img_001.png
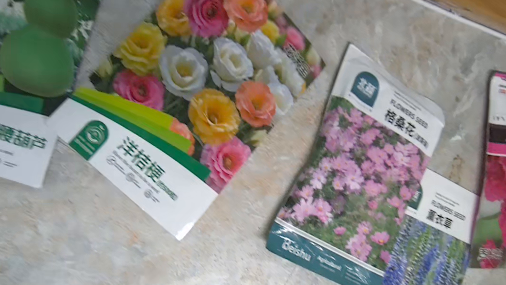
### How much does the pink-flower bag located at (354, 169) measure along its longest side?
16.6 centimetres.

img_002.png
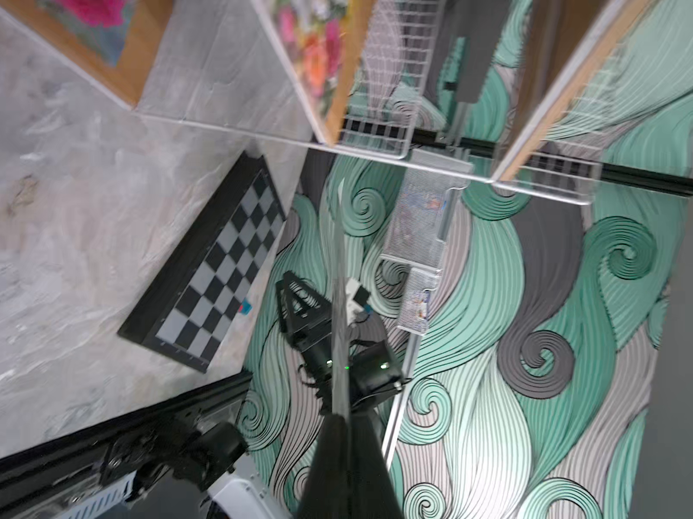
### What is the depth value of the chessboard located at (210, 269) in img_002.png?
48.7 centimetres.

